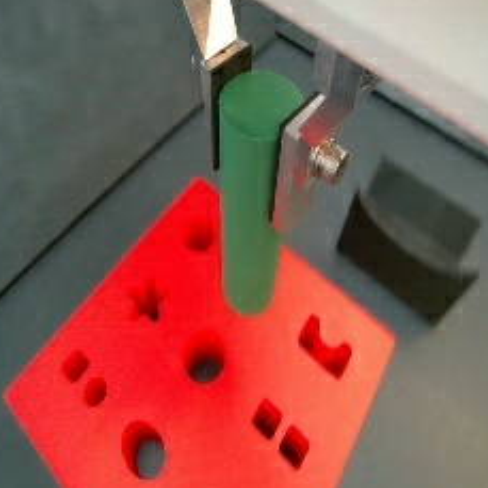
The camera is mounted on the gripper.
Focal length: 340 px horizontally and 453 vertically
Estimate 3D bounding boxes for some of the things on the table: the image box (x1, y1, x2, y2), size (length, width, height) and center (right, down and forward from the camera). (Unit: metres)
1. black curved block: [337, 160, 479, 322]; [0.115, 0.112, 0.065]; [0.184, -0.015, 0.366] m

